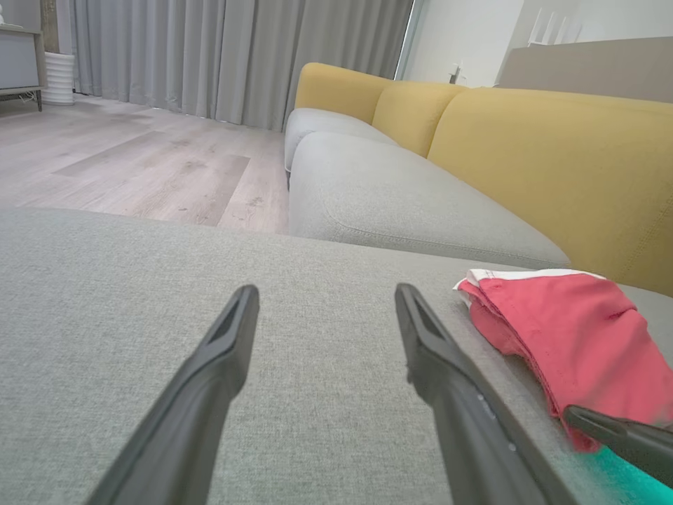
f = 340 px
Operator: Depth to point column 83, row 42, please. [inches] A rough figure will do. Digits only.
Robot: 118
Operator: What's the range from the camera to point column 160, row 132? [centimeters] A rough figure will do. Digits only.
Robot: 238
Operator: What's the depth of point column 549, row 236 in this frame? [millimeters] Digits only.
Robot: 853
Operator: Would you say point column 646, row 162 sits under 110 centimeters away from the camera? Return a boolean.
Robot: True
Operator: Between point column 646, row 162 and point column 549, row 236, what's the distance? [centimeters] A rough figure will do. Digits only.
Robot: 24
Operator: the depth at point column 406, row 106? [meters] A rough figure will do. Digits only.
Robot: 2.01
